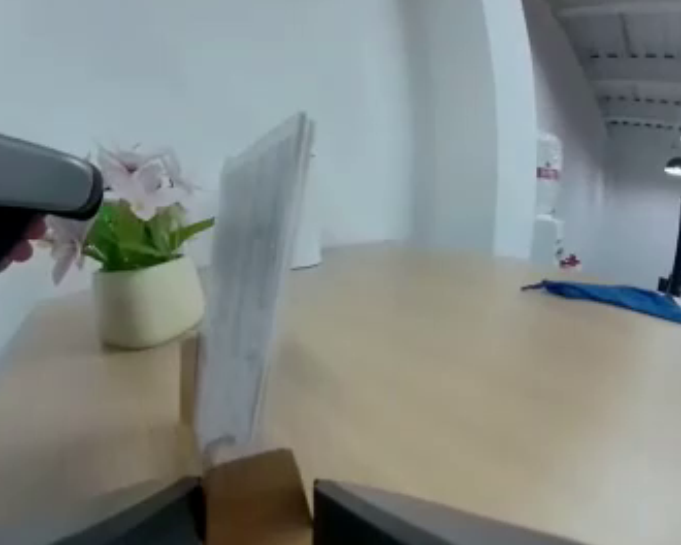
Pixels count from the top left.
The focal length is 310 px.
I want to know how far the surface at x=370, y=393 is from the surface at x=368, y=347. About 0.072 m
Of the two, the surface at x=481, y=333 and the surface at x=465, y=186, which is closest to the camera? The surface at x=481, y=333
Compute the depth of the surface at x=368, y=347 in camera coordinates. About 0.280 m
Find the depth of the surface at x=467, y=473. About 0.138 m
